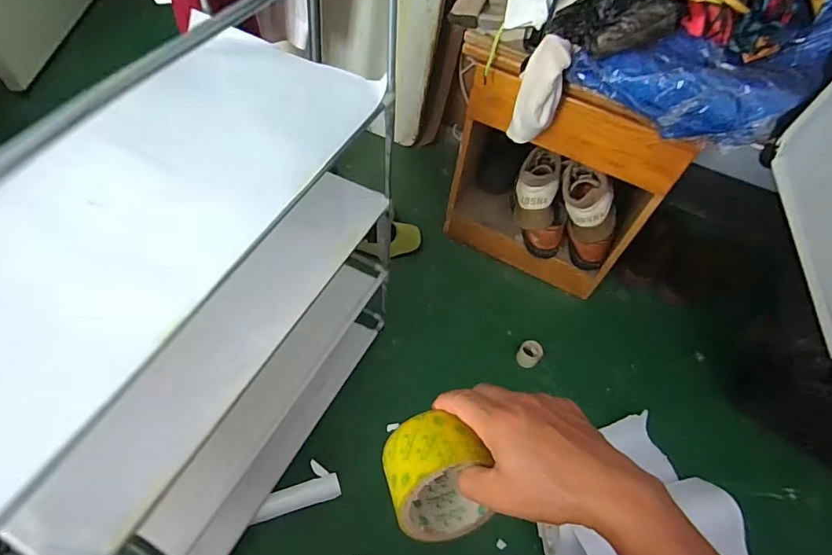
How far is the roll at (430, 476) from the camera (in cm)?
38.4
